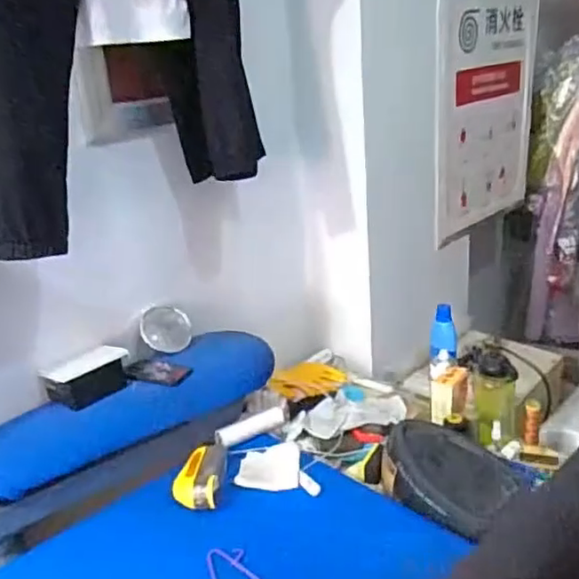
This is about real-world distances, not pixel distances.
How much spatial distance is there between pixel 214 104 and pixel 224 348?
53.6 cm

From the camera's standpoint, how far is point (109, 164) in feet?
4.297

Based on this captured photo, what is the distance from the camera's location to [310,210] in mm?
1744

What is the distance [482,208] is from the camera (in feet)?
7.356

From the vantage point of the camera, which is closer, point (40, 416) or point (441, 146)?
point (40, 416)

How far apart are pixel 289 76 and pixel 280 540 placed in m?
1.145

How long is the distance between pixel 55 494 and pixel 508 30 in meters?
1.903

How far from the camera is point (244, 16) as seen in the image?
1.635 meters

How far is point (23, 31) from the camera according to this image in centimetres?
93.1

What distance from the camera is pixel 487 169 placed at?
2.152m

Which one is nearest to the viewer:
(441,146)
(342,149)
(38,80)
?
(38,80)

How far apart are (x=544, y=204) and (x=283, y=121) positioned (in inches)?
54.79

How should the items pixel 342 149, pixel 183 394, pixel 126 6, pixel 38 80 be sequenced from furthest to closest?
pixel 342 149 > pixel 183 394 > pixel 126 6 > pixel 38 80

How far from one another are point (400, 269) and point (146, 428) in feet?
4.052

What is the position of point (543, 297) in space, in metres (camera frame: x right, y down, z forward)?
(1.128, 0.033, 2.748)

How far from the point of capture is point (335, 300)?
1.788m

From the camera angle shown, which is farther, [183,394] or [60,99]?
[183,394]

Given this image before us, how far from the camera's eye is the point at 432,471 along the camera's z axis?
4.118ft

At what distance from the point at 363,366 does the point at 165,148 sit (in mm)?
828

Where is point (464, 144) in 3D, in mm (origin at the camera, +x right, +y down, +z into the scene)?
(555, -459, 1960)

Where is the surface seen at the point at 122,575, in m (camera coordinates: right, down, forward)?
(-0.328, 0.564, 1.220)

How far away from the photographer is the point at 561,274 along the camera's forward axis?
2.479m

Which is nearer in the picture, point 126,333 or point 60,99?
point 60,99
